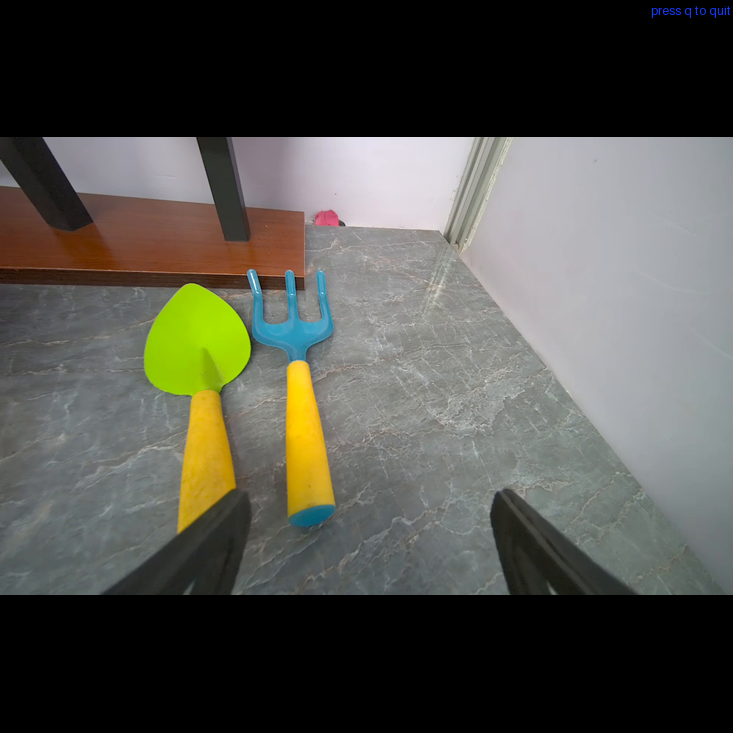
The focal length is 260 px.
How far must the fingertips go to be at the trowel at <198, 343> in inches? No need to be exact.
7 inches, roughly.
